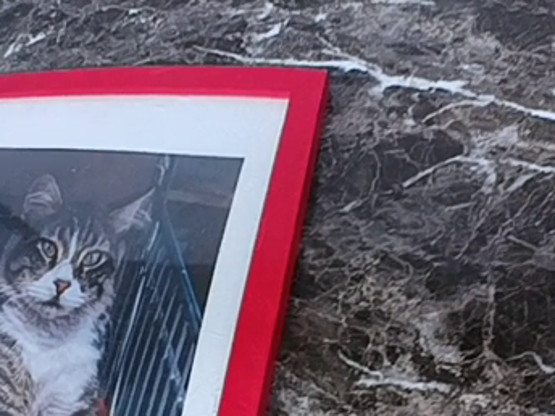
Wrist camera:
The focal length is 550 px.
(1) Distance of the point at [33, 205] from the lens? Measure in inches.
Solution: 13.7 in
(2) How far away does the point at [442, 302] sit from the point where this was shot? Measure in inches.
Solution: 11.1 in
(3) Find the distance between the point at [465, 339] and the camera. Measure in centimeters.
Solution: 27.0 cm
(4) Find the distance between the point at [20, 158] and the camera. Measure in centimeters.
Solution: 37.0 cm
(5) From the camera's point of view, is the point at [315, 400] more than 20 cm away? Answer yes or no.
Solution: yes
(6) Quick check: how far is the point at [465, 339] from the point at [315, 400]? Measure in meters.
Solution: 0.085 m
